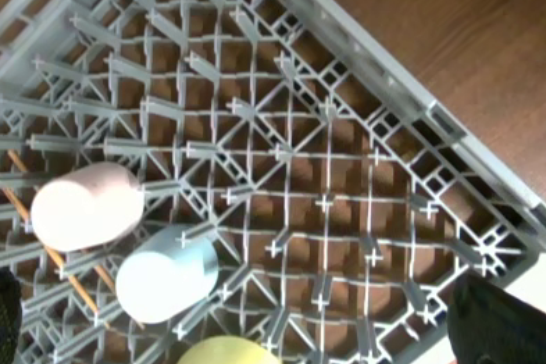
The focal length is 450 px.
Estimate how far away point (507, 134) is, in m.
0.40
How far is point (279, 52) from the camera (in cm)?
44.5
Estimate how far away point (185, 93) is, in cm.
46.6
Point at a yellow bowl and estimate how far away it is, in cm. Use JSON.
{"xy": [225, 360], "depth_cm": 36.7}
